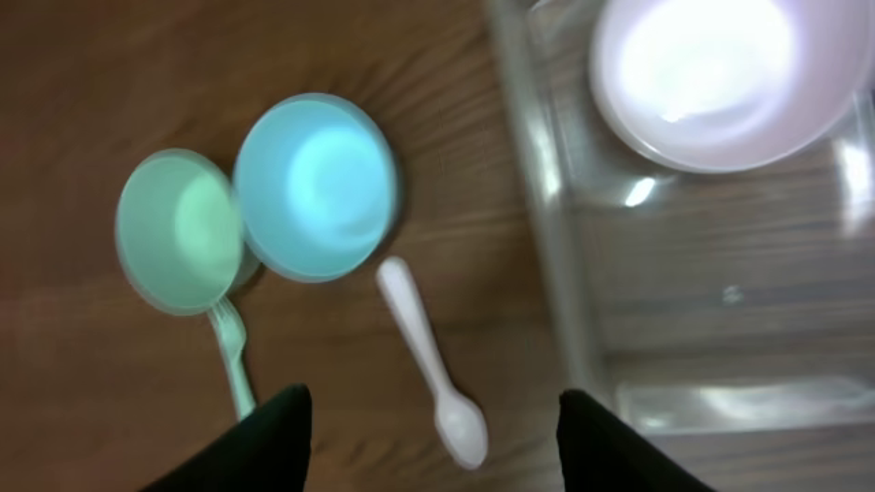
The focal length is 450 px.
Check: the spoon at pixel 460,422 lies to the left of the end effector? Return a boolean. false
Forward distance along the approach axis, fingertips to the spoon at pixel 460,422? approx. 0.162 m
